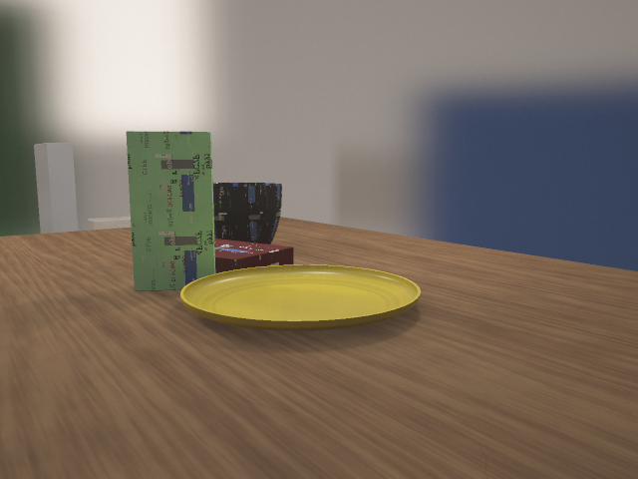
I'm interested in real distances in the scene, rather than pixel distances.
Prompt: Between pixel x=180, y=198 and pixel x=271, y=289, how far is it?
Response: approximately 16.6 centimeters

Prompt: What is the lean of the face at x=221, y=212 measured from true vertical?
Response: approximately 6 degrees

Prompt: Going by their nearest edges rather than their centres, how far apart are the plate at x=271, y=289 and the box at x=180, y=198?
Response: approximately 0.8 centimeters

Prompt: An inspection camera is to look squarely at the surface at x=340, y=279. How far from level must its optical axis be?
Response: approximately 73 degrees

